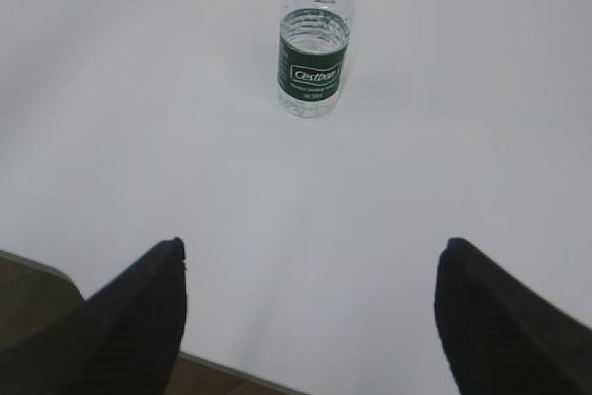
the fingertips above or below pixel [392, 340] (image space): Above
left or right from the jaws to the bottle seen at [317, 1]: Right
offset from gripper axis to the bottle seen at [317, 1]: Right by 1.1 cm, up by 2.7 cm
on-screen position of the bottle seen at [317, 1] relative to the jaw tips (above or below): Above
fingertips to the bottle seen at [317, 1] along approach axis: 28.0 cm
